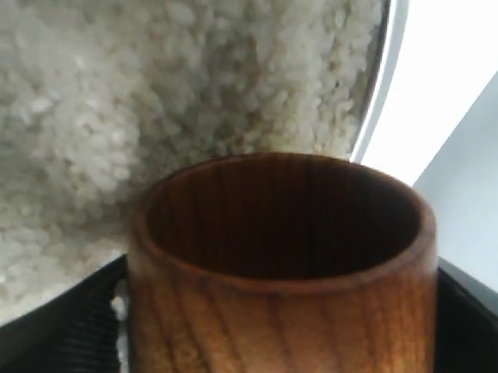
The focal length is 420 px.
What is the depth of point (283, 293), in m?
0.067
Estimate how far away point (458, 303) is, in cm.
8.9
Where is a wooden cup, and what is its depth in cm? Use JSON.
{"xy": [284, 266], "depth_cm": 13.4}
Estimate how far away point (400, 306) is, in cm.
7.7
